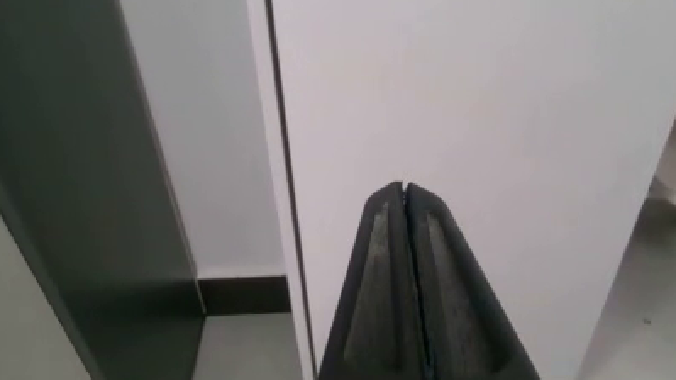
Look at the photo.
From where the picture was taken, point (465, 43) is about 347 mm away.
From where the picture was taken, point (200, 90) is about 686 mm away.
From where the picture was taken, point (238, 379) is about 798 mm away.
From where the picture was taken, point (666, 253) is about 721 mm away.
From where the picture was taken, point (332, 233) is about 433 mm away.
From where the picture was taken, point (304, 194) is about 412 mm away.
